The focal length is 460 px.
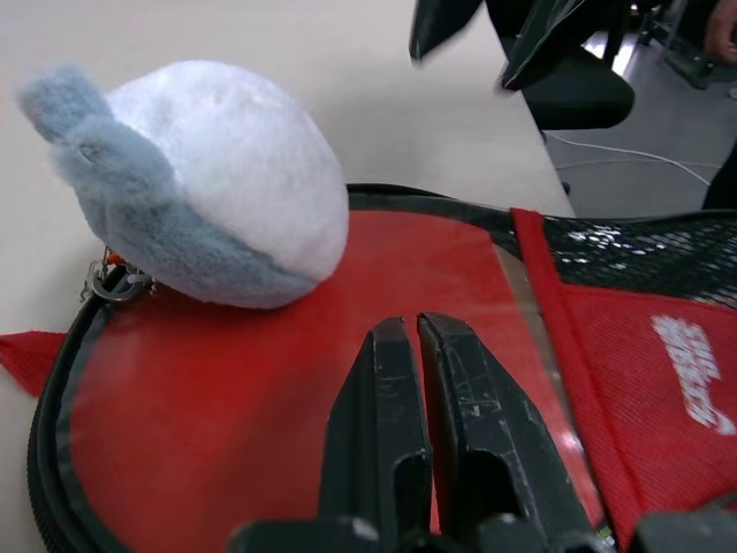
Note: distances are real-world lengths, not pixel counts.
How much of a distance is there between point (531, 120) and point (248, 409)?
252mm

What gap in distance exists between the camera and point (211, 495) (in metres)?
0.11

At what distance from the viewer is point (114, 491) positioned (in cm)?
11.2

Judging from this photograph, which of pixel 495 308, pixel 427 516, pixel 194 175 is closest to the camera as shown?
pixel 427 516

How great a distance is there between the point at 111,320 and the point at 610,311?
16.3 centimetres

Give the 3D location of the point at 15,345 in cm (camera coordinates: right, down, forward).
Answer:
(-11.4, 2.1, 14.4)

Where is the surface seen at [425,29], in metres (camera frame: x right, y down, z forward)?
(0.018, -0.078, 0.138)

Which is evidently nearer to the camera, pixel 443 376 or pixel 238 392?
pixel 443 376

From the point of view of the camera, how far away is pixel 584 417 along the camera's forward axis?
12.1 cm

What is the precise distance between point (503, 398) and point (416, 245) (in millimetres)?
108

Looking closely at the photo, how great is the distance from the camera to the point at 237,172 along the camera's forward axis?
11.3cm

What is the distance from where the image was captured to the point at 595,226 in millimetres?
172

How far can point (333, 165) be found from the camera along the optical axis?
0.460 feet

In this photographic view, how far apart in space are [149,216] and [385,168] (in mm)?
150

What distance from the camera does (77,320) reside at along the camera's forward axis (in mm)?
143

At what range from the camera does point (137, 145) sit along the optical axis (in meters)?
0.10

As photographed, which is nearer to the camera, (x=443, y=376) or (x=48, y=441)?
(x=443, y=376)

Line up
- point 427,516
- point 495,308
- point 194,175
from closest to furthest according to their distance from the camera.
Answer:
point 427,516 < point 194,175 < point 495,308

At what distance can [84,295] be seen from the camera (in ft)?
0.54

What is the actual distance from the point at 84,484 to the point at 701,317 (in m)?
0.18

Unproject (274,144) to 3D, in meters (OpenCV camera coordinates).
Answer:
(-0.025, -0.037, 0.121)

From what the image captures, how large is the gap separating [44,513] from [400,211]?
0.15 meters

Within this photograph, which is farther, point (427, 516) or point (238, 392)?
point (238, 392)
